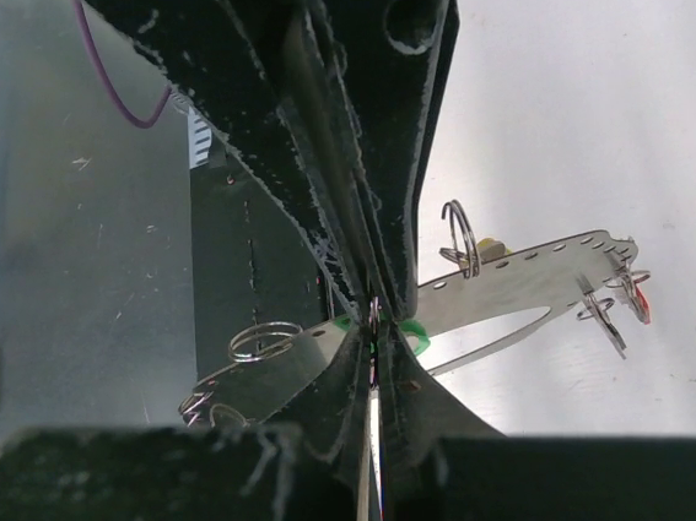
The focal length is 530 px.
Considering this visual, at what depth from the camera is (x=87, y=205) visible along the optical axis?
1.919 feet

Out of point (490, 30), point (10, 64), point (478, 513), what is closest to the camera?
point (478, 513)

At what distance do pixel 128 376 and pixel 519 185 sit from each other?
39.2 cm

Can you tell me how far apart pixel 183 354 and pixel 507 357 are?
0.940 ft

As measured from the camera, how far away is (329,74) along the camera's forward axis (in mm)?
84

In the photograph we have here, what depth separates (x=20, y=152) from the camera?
661mm

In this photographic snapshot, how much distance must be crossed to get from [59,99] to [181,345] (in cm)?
36.5

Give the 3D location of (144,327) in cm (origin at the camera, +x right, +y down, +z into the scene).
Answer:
(-19.2, 6.4, 51.2)

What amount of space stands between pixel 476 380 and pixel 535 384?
0.130ft

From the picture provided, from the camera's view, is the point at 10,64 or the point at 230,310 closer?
the point at 230,310

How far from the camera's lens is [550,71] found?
38.2 centimetres

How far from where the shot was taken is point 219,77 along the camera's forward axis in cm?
8.1

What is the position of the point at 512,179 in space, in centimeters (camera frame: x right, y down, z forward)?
(12.0, -5.9, 37.9)

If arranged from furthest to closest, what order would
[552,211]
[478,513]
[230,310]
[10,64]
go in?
[10,64]
[230,310]
[552,211]
[478,513]

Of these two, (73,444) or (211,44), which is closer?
(73,444)

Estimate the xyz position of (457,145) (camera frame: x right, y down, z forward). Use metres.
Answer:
(0.084, -0.088, 0.404)

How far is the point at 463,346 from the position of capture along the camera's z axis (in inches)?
14.57

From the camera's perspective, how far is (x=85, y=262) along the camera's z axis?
1.863 ft

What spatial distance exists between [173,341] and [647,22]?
0.459m

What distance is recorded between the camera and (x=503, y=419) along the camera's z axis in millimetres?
348

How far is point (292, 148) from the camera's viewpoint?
9.2cm

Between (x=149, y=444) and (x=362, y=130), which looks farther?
(x=362, y=130)
